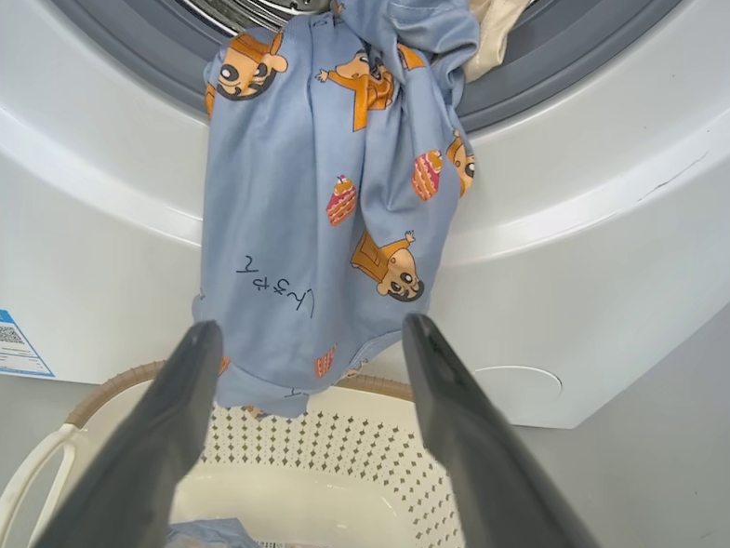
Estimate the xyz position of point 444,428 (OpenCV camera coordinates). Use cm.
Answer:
(1.3, 2.6, 7.8)

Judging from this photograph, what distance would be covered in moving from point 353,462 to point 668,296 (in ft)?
0.897

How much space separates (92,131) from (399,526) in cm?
38.2

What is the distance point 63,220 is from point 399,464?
0.313 m

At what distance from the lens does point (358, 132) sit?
0.203 metres

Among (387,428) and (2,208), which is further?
(387,428)

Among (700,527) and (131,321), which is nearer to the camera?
(131,321)

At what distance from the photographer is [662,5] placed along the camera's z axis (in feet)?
0.621

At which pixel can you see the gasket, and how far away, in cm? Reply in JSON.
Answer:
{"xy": [596, 18], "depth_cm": 19.2}

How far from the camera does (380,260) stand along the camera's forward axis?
242 mm

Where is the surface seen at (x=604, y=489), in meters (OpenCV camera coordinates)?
(0.226, 0.203, 0.452)

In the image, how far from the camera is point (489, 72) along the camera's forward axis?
0.688 ft

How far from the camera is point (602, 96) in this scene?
0.222 meters

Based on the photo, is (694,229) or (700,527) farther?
(700,527)

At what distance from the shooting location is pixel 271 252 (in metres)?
0.227

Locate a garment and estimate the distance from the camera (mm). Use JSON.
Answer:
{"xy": [317, 204], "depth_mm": 212}

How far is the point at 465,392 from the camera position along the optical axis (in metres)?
0.078

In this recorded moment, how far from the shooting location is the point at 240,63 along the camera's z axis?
197mm

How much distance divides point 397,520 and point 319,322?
0.812 feet
